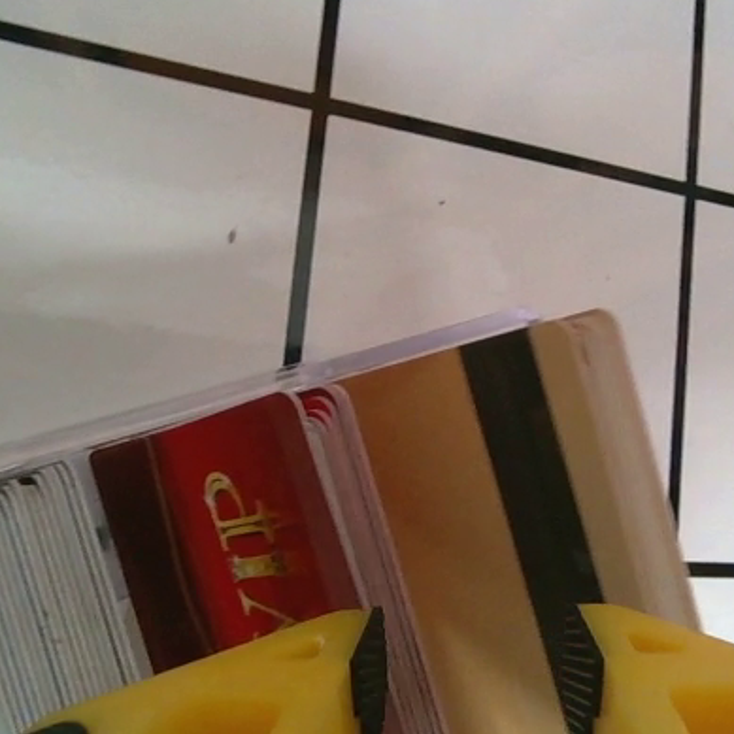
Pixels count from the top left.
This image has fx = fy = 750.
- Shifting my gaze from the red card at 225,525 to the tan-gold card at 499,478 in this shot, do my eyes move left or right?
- Right
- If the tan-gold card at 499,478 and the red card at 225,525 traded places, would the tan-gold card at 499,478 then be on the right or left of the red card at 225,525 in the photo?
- Left
